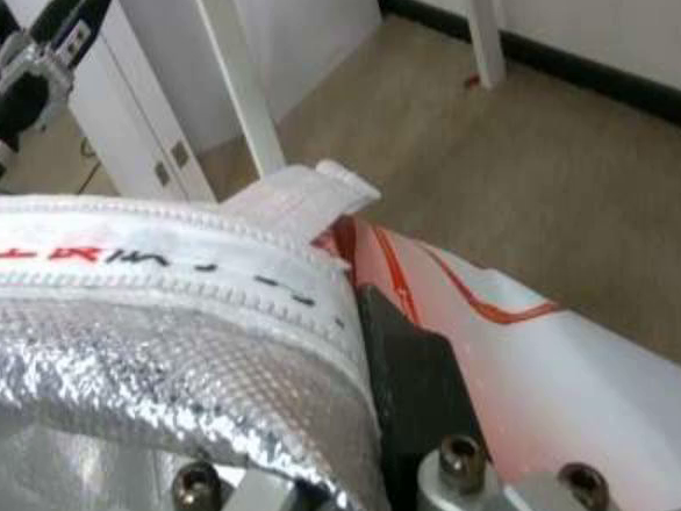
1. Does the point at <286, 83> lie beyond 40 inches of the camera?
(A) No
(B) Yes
(B) Yes
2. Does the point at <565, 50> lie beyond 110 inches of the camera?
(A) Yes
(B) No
(B) No
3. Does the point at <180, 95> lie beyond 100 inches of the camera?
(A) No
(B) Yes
(A) No
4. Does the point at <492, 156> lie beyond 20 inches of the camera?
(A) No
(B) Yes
(B) Yes
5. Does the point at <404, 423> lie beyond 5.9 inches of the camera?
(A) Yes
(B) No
(B) No
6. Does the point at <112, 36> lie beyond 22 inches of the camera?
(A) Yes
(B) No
(A) Yes
